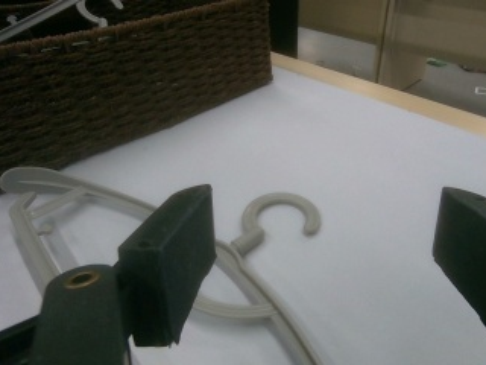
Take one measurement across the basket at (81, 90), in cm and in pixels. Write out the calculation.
Real span ≈ 11.7 cm
Edges: (94, 29), (136, 138)
Span in pixels = sqrt((136 - 94)^2 + (138 - 29)^2) = 117 px
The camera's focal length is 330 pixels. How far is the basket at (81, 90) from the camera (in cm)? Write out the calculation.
Distance = focal length * real span / span in pixels = 330 * 11.7 / 117 = 33.0 cm
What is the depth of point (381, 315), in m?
0.213
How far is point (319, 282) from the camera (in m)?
0.233
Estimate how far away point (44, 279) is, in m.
0.232
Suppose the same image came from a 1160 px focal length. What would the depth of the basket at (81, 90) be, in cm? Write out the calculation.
Distance = focal length * real span / span in pixels = 1160 * 11.7 / 117 = 116.0 cm
